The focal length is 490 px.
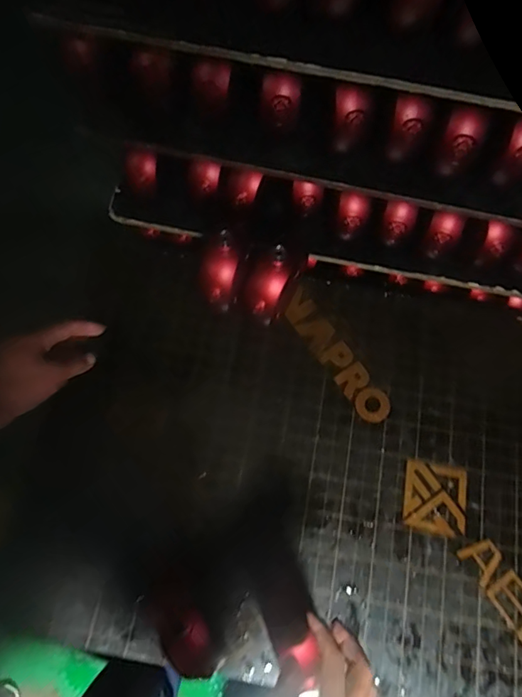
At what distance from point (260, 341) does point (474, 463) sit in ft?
1.242

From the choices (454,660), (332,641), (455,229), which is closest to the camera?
(332,641)

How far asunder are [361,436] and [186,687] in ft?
2.148

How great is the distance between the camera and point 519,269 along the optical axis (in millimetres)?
799

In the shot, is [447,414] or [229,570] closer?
[229,570]

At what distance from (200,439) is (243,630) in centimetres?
26.2

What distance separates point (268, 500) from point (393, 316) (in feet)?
1.194

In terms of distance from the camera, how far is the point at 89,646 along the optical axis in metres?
0.646

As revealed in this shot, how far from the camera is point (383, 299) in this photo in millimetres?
837

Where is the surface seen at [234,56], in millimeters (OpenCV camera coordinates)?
(-30, -333, 562)

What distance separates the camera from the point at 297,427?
760 mm

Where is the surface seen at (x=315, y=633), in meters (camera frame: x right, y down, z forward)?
(0.047, 0.245, 0.424)

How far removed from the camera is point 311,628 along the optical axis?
1.409 ft

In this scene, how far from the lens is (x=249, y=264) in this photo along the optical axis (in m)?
0.734

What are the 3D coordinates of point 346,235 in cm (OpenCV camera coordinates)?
(13.8, -18.3, 80.0)

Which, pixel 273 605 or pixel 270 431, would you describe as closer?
pixel 273 605

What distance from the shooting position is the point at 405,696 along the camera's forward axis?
0.641 metres

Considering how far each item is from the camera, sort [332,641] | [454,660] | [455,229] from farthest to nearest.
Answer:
[455,229] → [454,660] → [332,641]

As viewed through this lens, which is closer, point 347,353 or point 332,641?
point 332,641

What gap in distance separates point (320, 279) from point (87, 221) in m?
0.914

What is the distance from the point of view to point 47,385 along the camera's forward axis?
1.500 ft

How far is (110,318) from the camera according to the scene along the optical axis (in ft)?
2.719

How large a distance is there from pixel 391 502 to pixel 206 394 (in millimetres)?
321
